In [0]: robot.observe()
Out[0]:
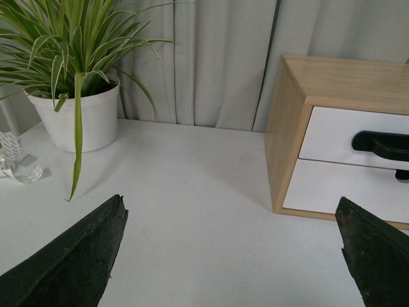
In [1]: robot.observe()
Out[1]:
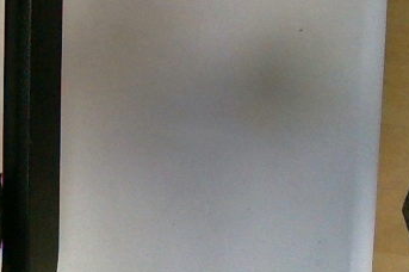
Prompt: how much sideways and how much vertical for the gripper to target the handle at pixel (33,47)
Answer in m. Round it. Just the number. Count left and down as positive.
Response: 0.03, -0.03

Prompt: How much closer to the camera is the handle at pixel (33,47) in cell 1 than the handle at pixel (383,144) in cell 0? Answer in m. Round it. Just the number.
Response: 0.23

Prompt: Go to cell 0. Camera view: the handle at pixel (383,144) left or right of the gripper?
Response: right

